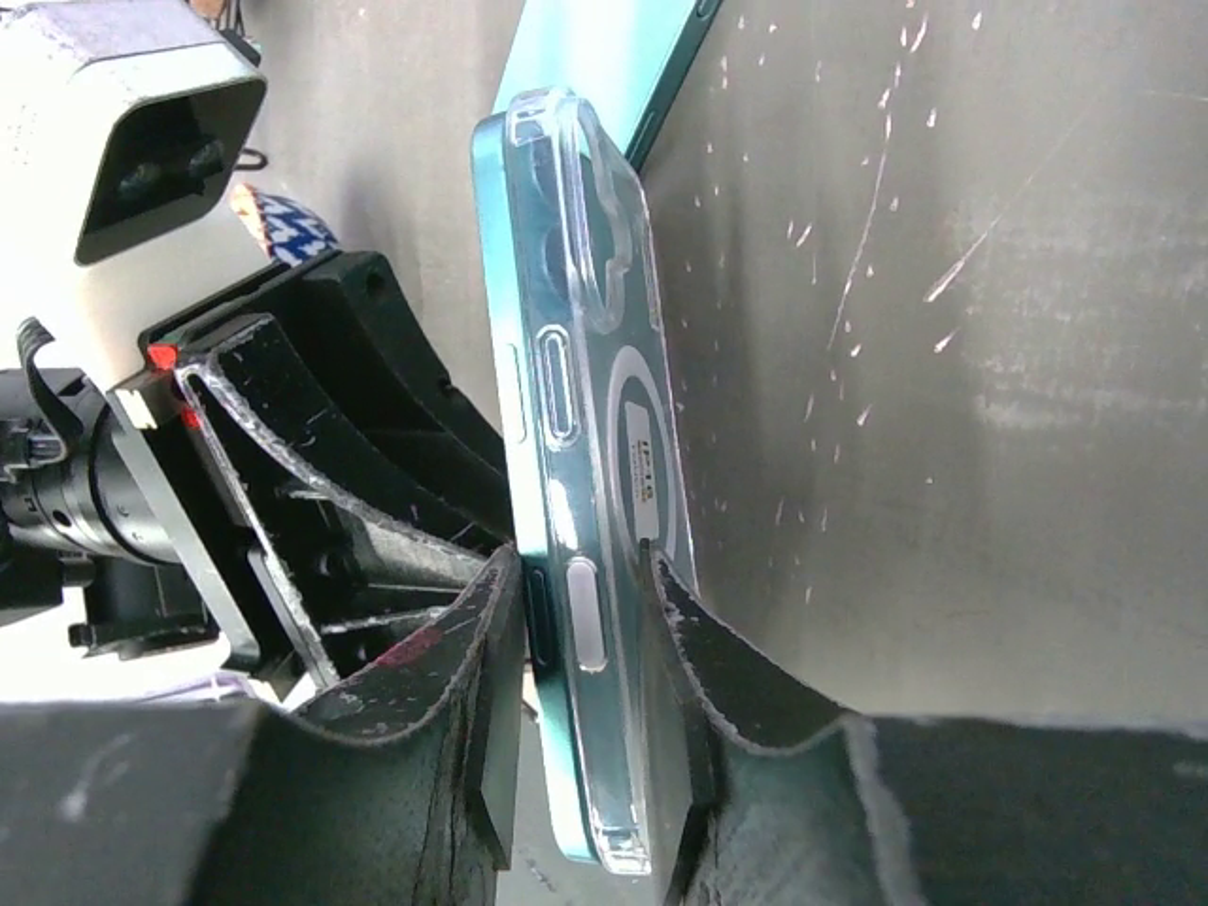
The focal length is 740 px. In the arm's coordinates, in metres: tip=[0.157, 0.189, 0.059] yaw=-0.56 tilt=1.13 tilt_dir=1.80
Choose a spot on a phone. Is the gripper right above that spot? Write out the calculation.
Phone: at (563, 221)
Going straight down, the gripper lands at: (765, 523)
Offset right in the image ~ 0.002 m
Offset up in the image ~ 0.065 m
Image right, in the arm's axes = (cos(yaw), sin(yaw)) = (cos(-0.56), sin(-0.56)) = (0.847, -0.531)
Image up, in the arm's axes = (-sin(yaw), cos(yaw)) = (0.531, 0.847)
Move = offset right * image right + offset up * image up = 0.002 * (0.847, -0.531) + 0.065 * (0.531, 0.847) = (0.036, 0.054) m
Goal = tip + move = (0.157, 0.189) + (0.036, 0.054) = (0.193, 0.243) m
Length of the move = sqrt(0.036**2 + 0.054**2) = 0.065 m
Lined up (within 0.02 m)? 0.065 >= 0.02, so no
